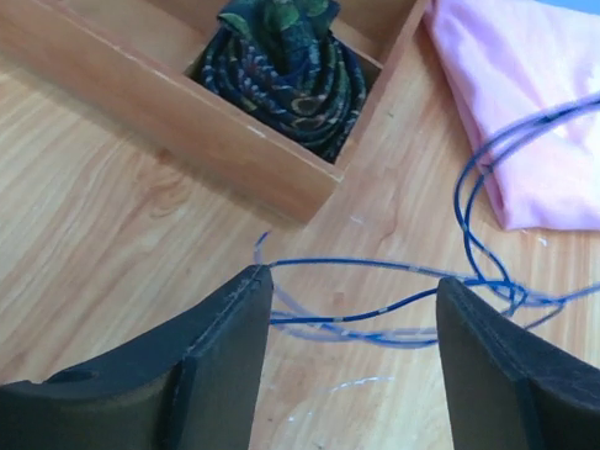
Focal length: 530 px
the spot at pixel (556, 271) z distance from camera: 0.338 metres.
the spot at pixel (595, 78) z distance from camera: 0.415 metres.
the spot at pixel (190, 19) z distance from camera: 0.320 metres.
